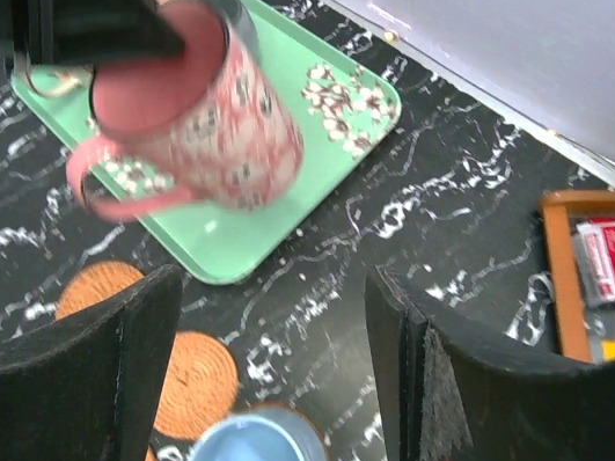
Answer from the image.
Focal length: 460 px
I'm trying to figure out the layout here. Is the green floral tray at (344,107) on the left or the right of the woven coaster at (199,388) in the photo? right
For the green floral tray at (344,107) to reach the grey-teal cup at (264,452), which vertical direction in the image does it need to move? down
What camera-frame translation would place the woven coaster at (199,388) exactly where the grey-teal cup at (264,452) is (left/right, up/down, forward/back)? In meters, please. right: 0.06 m / down: 0.04 m / back: 0.04 m
